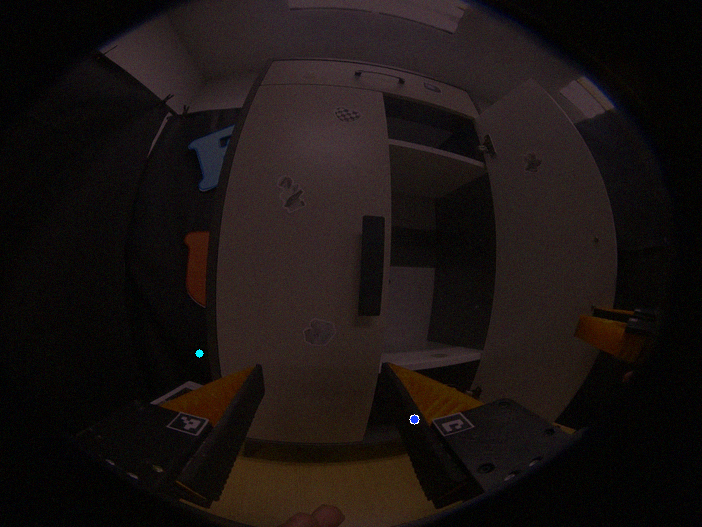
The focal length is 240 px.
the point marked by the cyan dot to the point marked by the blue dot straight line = 78.1 centimeters
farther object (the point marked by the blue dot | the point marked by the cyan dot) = the point marked by the cyan dot
